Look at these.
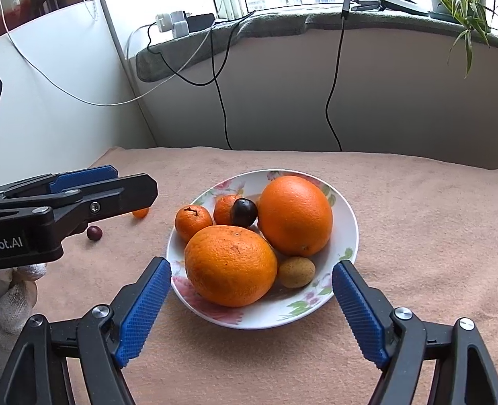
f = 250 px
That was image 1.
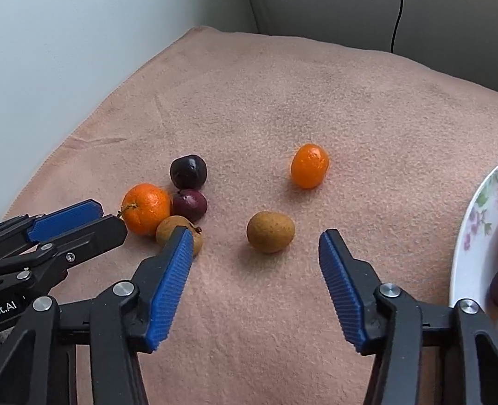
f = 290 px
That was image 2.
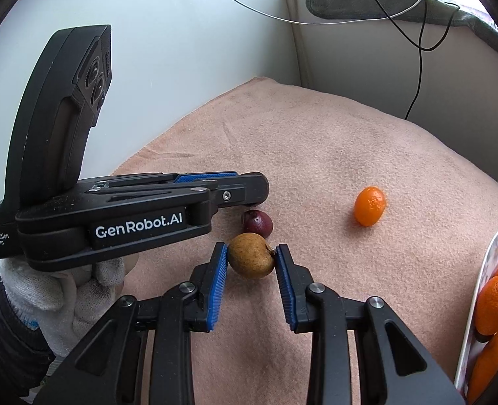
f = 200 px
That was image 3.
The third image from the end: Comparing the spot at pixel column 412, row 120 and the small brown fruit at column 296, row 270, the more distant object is the spot at pixel column 412, row 120.
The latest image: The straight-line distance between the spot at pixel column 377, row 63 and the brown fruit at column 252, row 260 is 38 cm.
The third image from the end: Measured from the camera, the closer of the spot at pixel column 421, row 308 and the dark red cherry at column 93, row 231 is the spot at pixel column 421, row 308.
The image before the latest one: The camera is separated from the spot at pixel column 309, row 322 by 14 cm.
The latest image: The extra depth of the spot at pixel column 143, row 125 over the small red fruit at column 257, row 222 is 10 cm.
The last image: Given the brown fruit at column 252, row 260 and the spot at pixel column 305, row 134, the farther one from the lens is the spot at pixel column 305, row 134.
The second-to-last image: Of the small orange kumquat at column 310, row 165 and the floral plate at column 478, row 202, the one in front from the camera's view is the floral plate.
